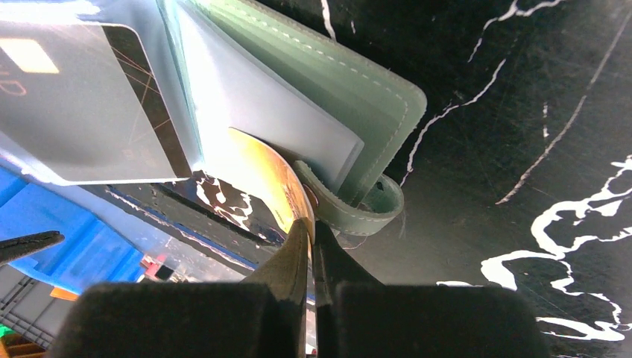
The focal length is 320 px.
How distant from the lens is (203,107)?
4.39 inches

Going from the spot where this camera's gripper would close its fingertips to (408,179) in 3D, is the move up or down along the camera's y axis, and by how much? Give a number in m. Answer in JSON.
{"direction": "up", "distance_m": 0.020}

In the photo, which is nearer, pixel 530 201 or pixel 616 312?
pixel 530 201

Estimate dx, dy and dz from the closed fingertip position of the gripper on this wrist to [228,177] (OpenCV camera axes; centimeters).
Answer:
(-4.0, -2.1, 0.5)

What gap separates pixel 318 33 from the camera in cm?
7.5

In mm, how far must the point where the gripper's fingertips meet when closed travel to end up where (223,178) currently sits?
48

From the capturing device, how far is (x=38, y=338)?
1.82m

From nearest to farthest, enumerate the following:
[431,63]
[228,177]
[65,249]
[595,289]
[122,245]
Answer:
[431,63] → [595,289] → [228,177] → [65,249] → [122,245]

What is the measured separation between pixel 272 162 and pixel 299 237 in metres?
0.03

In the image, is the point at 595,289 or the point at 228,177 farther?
the point at 228,177

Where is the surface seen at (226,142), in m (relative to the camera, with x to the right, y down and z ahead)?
(-0.035, -0.016, 0.126)

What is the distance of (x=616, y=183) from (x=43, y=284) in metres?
2.64

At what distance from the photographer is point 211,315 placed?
0.104ft

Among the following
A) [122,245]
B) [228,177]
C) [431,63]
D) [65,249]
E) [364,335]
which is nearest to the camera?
[364,335]

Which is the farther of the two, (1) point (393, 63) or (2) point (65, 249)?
(2) point (65, 249)

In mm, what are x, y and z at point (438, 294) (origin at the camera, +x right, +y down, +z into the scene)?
(13, 12, 33)

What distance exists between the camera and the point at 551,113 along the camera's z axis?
6.8 cm

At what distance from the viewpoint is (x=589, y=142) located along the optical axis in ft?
0.23

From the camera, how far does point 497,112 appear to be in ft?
0.24

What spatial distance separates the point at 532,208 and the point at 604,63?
0.154ft

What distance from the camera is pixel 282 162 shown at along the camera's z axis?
11.0 cm

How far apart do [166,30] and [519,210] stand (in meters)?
0.11

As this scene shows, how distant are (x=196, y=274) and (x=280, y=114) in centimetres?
53.1

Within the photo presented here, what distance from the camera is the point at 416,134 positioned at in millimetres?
89

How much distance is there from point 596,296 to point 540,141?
77 mm

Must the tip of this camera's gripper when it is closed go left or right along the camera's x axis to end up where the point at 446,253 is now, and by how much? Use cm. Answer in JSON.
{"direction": "right", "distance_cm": 5.6}

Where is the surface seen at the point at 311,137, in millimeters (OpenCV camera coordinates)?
(-2, -13, 97)
